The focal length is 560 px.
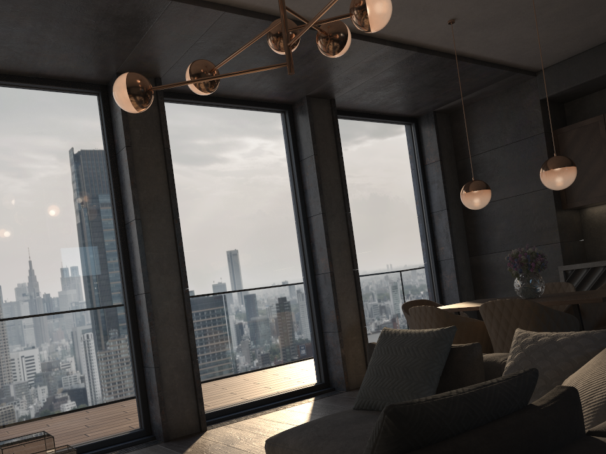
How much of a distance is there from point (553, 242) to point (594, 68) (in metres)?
1.77

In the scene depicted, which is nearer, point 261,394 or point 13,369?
point 13,369

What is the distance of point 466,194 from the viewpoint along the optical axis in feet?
14.7

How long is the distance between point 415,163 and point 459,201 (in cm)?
72

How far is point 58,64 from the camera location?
4.42m

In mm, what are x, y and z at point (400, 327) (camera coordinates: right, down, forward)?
(1130, 1172, 6454)

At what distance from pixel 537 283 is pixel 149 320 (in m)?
2.99

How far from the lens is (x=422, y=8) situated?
444 cm

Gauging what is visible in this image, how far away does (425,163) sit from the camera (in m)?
7.06

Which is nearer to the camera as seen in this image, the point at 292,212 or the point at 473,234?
the point at 292,212

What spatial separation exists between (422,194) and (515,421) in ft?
19.4

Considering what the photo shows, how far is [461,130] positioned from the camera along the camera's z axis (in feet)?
23.1

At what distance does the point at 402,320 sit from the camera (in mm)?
6494

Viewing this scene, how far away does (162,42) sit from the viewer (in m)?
4.31

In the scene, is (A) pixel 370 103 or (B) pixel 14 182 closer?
(B) pixel 14 182

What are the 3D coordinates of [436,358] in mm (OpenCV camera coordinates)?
(646, 635, 2671)

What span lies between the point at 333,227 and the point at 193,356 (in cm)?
199

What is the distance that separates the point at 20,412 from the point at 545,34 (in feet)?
17.8

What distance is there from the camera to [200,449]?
3987mm

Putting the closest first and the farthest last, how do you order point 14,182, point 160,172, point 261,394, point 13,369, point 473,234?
1. point 13,369
2. point 14,182
3. point 160,172
4. point 261,394
5. point 473,234

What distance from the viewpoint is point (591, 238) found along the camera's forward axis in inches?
245

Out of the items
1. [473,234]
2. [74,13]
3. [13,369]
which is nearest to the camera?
[74,13]

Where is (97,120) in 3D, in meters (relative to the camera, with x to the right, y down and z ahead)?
(-1.73, -0.89, 4.83)
